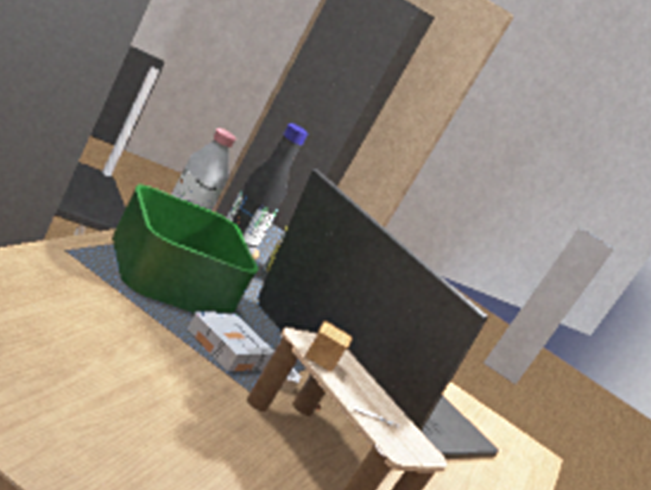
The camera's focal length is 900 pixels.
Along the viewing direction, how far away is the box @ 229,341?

That's 105.6 centimetres.

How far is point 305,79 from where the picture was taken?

Roughly 272.0 centimetres from the viewpoint.

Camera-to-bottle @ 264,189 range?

Looks like 128.6 centimetres.

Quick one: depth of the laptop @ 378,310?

Depth: 110.5 centimetres.

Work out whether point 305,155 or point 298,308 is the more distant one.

The more distant is point 305,155.

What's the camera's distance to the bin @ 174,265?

Depth: 110.1 centimetres.

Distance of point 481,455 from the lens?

About 120.0 centimetres.

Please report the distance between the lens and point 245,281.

It's 114.6 centimetres away.

